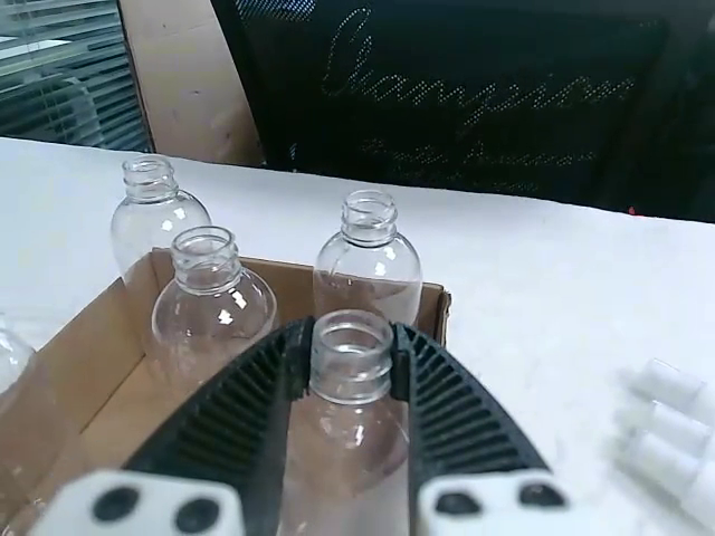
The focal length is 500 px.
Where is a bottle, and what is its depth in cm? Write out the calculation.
Position in the image: (369, 270)
Opposite edges: (321, 251), (418, 259)
Apparent span = √((418 − 321)² + (259 − 251)²) = 97 px
Actual span ≈ 3.5 cm
Distance from the camera = focal length × actual span ÷ apparent span = 500 × 3.5 ÷ 97 = 18.0 cm
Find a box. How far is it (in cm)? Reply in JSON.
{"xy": [107, 388], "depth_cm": 23.8}
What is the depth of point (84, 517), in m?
0.069
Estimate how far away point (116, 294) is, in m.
0.239
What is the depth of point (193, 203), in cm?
21.5
